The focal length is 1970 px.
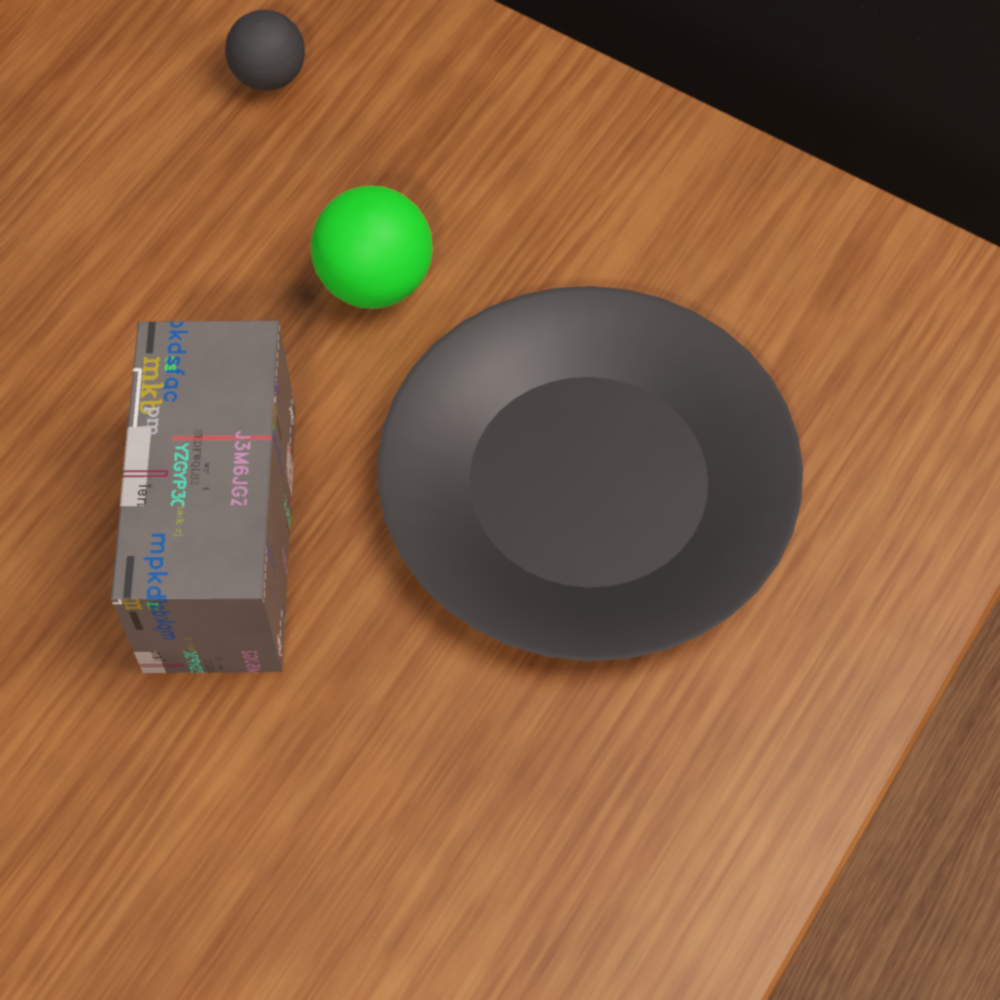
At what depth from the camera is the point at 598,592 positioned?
863 millimetres

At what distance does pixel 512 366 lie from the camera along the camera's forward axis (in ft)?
2.992

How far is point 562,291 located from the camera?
0.920 m

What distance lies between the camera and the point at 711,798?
0.825 m

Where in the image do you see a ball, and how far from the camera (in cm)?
(371, 247), 89.2 cm

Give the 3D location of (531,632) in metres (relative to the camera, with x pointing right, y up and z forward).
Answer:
(0.013, -0.057, 0.843)

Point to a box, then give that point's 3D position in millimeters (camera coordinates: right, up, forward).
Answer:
(206, 498), at (-120, 1, 804)

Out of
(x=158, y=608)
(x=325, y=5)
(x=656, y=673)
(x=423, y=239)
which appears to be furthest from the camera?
(x=325, y=5)

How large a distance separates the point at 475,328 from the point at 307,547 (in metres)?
0.129

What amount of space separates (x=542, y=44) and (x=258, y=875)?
45.4 centimetres

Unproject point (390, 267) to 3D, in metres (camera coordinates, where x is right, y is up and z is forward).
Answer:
(-0.050, 0.106, 0.896)

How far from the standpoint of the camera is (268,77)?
0.974m

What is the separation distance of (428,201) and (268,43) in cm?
11.0

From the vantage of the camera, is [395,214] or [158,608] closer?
[158,608]

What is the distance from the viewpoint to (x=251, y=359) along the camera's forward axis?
83.4 cm

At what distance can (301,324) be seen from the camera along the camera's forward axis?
0.934m

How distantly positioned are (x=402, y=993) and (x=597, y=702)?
148 millimetres

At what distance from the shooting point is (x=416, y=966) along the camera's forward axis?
793mm

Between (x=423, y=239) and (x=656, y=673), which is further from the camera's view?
(x=423, y=239)
